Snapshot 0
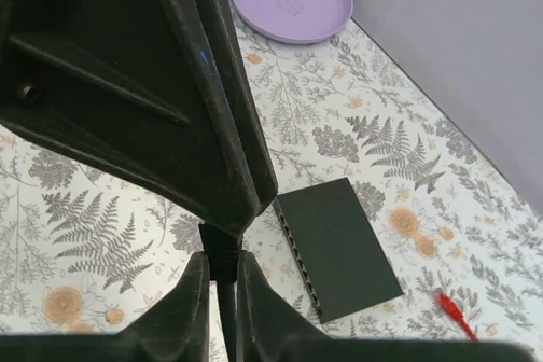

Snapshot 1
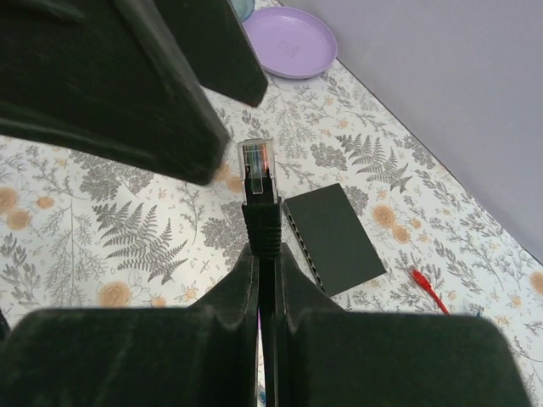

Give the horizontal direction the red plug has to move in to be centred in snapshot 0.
left
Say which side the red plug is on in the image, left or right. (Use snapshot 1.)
right
